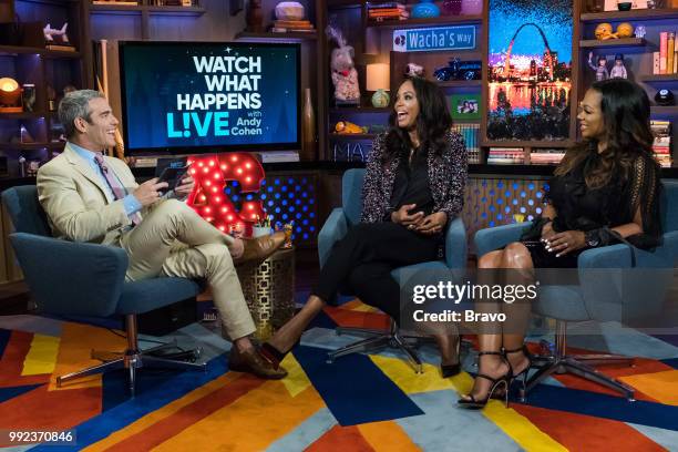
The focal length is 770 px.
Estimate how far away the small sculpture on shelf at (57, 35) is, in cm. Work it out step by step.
Edge pixels: (46, 48), (75, 48)
Physical size ≈ 18.5 cm
Size in the image = 75 − 46 = 29 px
Distance from the camera = focal length × physical size ÷ size in the image = 770 × 18.5 ÷ 29 = 491.2 cm
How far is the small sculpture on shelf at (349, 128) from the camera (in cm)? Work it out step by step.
Edge pixels: (334, 127), (367, 129)
Physical size ≈ 24.2 cm
Size in the image = √((367 − 334)² + (129 − 127)²) = 33 px
Distance from the camera = focal length × physical size ÷ size in the image = 770 × 24.2 ÷ 33 = 564.7 cm
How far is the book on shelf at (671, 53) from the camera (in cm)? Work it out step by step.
Edge pixels: (672, 32), (672, 73)
Physical size ≈ 26.1 cm
Size in the image = 73 − 32 = 41 px
Distance from the camera = focal length × physical size ÷ size in the image = 770 × 26.1 ÷ 41 = 490.2 cm
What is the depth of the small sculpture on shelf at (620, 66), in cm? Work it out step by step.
Edge pixels: (618, 54), (618, 78)
Physical size ≈ 15.5 cm
Size in the image = 78 − 54 = 24 px
Distance from the camera = focal length × physical size ÷ size in the image = 770 × 15.5 ÷ 24 = 497.3 cm
